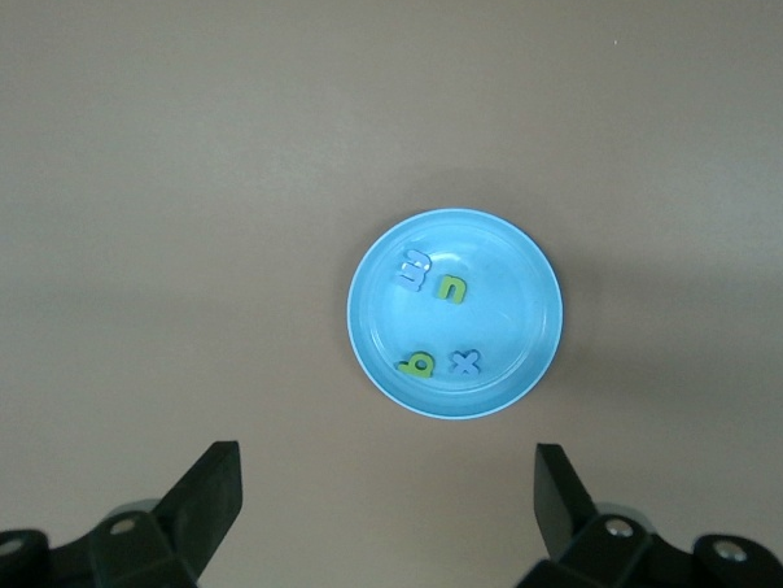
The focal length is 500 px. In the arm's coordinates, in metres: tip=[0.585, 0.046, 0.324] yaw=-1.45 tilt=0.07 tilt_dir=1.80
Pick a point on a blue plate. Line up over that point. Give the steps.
Blue plate: at (521, 318)
Spot straight below the gripper: (433, 313)
Gap right in the image ≈ 0.086 m
Gap up in the image ≈ -0.006 m
Image right, in the arm's axes = (cos(yaw), sin(yaw)) = (cos(-1.45), sin(-1.45)) = (0.121, -0.993)
Image up, in the arm's axes = (-sin(yaw), cos(yaw)) = (0.993, 0.121)
Move = gap right × image right + gap up × image up = 0.086 × (0.121, -0.993) + (-0.006) × (0.993, 0.121) = (0.004, -0.086) m
New position = tip + move = (0.585, 0.046) + (0.004, -0.086) = (0.589, -0.040) m
Distance to move = √(0.004² + (-0.086)²) = 0.086 m
Lined up before the move (within 0.02 m)? 0.086 ≥ 0.02, so no
